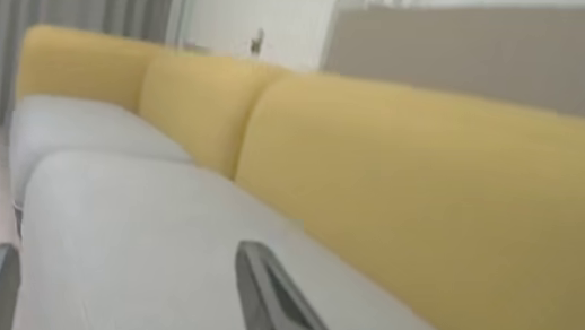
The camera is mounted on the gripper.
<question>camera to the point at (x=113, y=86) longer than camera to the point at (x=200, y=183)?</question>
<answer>Yep.</answer>
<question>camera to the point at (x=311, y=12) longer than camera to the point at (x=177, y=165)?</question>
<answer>Yep.</answer>
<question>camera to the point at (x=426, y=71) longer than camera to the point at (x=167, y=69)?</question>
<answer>Nope.</answer>
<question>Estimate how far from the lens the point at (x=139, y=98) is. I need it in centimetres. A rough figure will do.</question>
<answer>268</answer>
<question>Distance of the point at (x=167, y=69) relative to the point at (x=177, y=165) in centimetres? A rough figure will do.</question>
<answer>100</answer>
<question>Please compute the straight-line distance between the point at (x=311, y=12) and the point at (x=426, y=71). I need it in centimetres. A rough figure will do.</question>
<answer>64</answer>
